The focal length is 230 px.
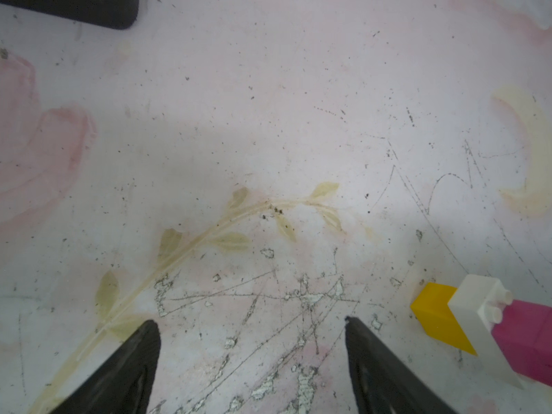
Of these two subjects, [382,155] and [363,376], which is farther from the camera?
[382,155]

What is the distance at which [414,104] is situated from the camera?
0.251 metres

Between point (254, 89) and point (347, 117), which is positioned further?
point (347, 117)

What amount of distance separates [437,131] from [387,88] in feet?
0.232

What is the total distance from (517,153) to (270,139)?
31.7 centimetres

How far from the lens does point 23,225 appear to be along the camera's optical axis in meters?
0.120

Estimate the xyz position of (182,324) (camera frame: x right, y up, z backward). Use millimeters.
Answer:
(-62, -72, -148)

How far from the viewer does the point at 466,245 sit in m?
0.258

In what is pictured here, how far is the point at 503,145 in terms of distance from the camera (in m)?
0.300

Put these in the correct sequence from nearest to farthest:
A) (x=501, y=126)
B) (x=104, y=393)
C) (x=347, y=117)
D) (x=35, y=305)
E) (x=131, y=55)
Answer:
1. (x=104, y=393)
2. (x=35, y=305)
3. (x=131, y=55)
4. (x=347, y=117)
5. (x=501, y=126)

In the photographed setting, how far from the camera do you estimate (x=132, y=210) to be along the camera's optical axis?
0.143 metres

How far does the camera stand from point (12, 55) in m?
0.124

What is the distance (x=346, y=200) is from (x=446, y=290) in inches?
4.26

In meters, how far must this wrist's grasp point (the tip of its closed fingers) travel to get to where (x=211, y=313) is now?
0.072

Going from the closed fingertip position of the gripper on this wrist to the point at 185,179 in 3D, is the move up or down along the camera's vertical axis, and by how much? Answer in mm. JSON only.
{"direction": "up", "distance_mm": 67}

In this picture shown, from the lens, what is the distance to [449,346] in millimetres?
234

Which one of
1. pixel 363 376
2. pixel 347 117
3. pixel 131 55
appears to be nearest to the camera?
pixel 363 376

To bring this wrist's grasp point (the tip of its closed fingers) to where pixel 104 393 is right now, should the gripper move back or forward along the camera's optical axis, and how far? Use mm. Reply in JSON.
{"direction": "back", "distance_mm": 36}

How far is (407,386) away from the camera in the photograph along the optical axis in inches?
2.65

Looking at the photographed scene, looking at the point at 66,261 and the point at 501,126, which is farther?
the point at 501,126

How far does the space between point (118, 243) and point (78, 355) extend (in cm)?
6.2

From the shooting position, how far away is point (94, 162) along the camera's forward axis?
13.7cm

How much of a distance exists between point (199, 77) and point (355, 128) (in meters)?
0.140

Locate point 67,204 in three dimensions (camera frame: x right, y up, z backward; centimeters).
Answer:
(-12.8, 0.1, -12.9)

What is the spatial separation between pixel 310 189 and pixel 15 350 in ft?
0.682

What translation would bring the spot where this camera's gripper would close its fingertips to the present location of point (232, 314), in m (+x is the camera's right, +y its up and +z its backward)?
(-0.022, -0.022, -0.066)

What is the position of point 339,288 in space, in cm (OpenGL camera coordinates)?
(5.0, -6.2, -19.6)
